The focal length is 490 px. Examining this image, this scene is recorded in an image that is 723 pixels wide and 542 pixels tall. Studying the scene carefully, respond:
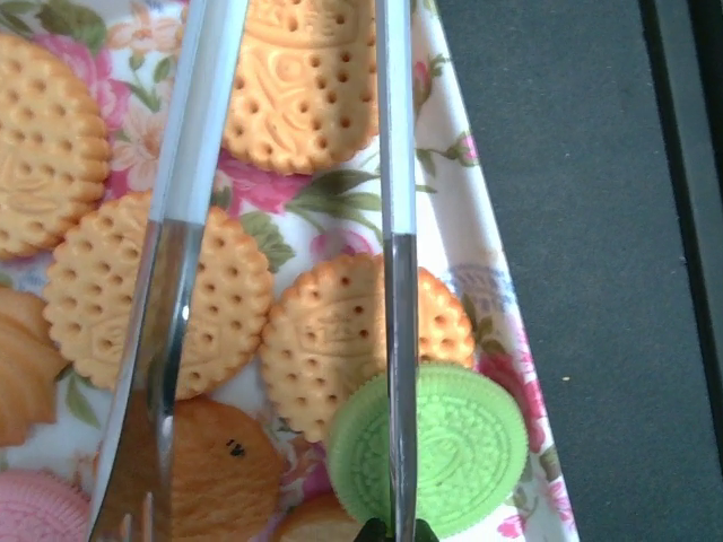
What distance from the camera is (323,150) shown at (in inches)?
4.22

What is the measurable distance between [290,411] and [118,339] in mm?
41

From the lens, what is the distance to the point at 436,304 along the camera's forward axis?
109 millimetres

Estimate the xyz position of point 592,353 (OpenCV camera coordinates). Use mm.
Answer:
(61, 22, 124)

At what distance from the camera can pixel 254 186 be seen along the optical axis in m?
0.118

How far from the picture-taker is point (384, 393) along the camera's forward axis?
0.101 m

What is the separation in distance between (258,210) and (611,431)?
10.8 cm

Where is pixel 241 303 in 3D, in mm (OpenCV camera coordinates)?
(-26, 7, 111)

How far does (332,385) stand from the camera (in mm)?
110

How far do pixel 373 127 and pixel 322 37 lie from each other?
0.069 feet

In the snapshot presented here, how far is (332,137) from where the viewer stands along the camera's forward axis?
0.107 m

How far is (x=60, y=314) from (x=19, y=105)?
0.145 ft

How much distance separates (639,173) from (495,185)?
1.49 inches

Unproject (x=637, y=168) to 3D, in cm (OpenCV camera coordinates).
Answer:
(7.1, -2.6, 12.0)

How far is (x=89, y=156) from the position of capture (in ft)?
0.358

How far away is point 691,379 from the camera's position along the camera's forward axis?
0.410ft

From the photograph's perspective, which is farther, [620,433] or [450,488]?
[620,433]

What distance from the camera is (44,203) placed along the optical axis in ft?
0.357

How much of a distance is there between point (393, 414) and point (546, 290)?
2.18 inches

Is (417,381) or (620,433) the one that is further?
(620,433)

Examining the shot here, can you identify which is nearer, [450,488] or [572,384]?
[450,488]
